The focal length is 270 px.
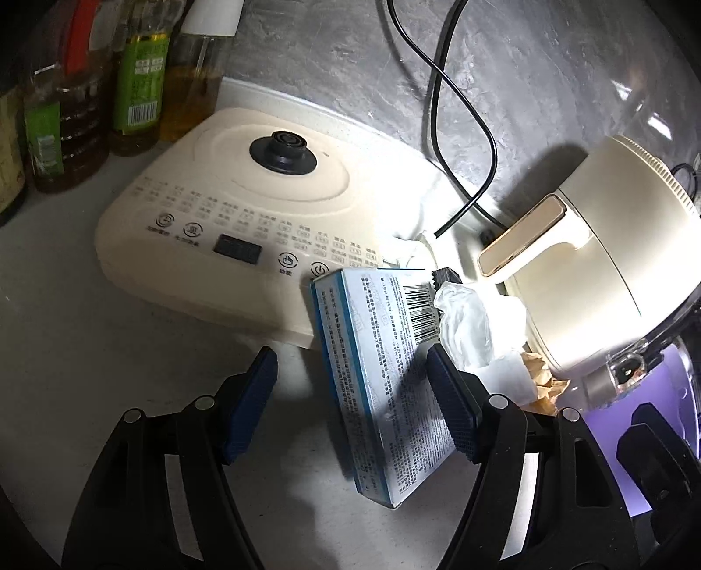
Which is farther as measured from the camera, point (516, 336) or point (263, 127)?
point (263, 127)

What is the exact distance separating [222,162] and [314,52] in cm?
15.9

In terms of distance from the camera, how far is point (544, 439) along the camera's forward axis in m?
0.056

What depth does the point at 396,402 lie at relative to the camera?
0.101 metres

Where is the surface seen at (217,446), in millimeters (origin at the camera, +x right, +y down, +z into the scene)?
(-37, 46, 58)

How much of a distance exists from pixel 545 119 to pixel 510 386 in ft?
1.039

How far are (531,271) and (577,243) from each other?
6.8 cm

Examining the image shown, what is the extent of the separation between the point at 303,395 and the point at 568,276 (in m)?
0.259

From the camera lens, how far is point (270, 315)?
0.385 ft

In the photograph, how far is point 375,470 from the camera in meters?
0.090

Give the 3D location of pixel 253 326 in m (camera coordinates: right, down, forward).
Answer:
(-0.044, 0.020, 0.115)

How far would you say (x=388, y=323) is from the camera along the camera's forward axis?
0.108m

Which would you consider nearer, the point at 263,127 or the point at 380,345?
the point at 380,345

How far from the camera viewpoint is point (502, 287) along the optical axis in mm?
293

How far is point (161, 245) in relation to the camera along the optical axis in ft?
0.353

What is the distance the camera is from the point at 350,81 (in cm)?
22.3

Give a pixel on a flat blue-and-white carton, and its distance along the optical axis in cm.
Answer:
(386, 373), 10.1 cm

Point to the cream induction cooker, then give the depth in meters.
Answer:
(246, 219), 0.141 meters

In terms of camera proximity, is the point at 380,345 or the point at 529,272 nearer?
the point at 380,345
